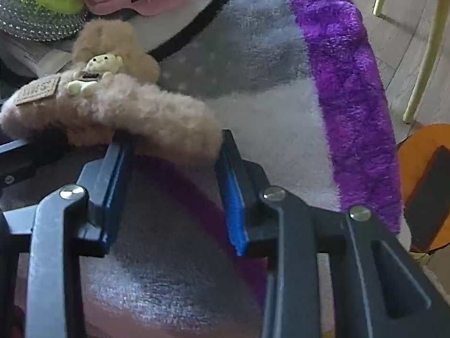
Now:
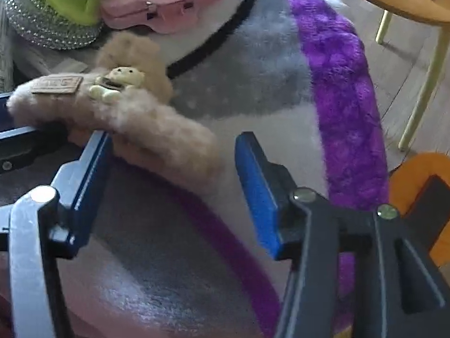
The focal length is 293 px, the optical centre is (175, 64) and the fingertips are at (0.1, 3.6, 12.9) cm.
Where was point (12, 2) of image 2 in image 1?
out of view
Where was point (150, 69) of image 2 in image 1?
[130, 53]
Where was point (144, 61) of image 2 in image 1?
[118, 46]
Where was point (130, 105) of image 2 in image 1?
[109, 93]
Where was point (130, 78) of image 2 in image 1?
[106, 65]
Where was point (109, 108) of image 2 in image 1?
[89, 101]
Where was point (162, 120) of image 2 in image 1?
[143, 100]
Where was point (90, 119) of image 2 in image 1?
[75, 117]
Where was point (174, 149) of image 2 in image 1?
[161, 129]
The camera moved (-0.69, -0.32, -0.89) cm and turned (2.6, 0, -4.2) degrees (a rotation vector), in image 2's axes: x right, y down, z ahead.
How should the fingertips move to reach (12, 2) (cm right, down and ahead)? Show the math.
Same point in image 1: out of view, so can't triangulate
Depth by eye ≈ 18.4 cm
Right of the camera ≈ -11.8 cm
Down from the camera ≈ -4.4 cm
From the fingertips = (right, down, depth) - fingertips = (-11.8, -4.4, 18.4) - (0.1, 3.6, 12.9) = (-11.9, -8.0, 5.5) cm
Is that point where the fingertips would close? no
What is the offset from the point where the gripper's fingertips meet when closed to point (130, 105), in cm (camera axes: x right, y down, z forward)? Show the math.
Same point in image 1: (109, 93)
Lens distortion: small
Corrected for the turn = (109, 93) rotated by (-2.6, 0, 4.2) degrees = (106, 102)
Disparity in x = 106 - 130 = -24 px
Pixels from centre = 106 - 175 = -69 px
Depth = (focal length * move right - pixels from centre * move ahead) / disparity = (293 * (-0.69) - (-69) * (-0.89)) / (-24) = (-202.17 - 61.41) / (-24) = -263.58 / (-24) = 11.0 cm
Right of the camera = (x - centre x) * depth / focal length = (130 - 175) * 11.0 / 293 = -1.7 cm
Down from the camera = (y - centre y) * depth / focal length = (105 - 64) * 11.0 / 293 = 1.5 cm
From the fingertips = (right, down, depth) - fingertips = (-1.7, 1.5, 11.0) - (0.1, 3.6, 12.9) = (-1.8, -2.1, -1.9) cm
Is that point where the fingertips would close? no
